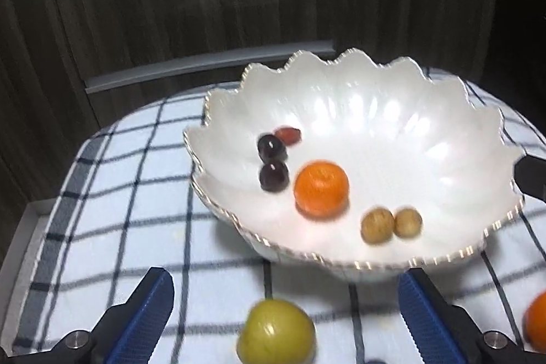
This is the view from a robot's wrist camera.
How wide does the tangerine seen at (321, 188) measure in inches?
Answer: 1.7
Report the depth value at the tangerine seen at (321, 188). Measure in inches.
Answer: 10.1
